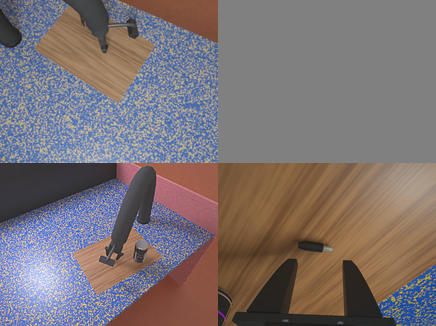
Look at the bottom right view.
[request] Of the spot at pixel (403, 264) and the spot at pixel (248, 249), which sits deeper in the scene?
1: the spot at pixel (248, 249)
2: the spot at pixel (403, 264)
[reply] 2
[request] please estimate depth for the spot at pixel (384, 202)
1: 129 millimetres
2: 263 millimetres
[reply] 1
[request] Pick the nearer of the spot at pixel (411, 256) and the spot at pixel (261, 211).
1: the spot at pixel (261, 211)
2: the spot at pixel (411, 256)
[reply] 1
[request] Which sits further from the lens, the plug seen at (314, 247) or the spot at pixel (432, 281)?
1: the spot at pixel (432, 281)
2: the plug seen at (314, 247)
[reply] 1
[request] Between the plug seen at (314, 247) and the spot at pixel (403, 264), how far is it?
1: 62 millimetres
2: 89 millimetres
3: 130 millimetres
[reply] 3
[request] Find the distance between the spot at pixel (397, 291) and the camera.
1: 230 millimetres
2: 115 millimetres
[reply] 1
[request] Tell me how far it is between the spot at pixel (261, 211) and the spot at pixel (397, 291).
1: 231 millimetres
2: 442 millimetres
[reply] 1
